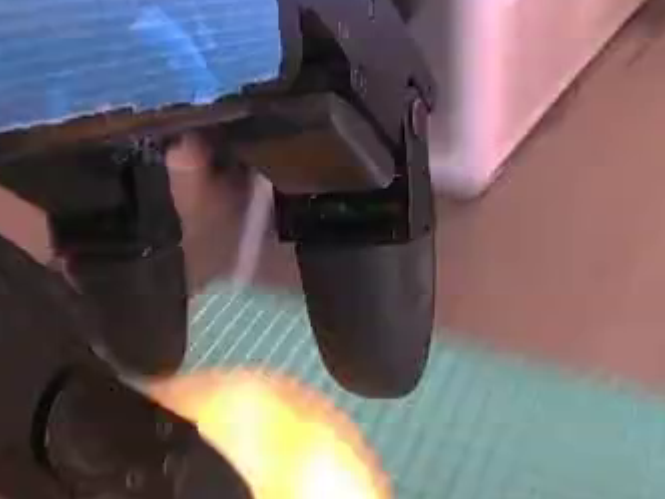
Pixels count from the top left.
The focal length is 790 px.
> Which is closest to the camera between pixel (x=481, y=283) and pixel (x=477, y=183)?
Pretty sure it's pixel (x=481, y=283).
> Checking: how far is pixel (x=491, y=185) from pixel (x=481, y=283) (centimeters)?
About 34 cm apart.
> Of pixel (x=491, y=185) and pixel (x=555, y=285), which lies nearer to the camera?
The nearer one is pixel (x=555, y=285).
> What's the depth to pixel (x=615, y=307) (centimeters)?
Maybe 141 cm.
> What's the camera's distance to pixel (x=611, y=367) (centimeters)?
It's 130 cm away.
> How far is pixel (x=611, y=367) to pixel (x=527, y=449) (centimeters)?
approx 104 cm
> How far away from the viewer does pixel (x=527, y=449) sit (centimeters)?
Its depth is about 33 cm.
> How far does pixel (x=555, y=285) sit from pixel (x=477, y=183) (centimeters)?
roughly 34 cm
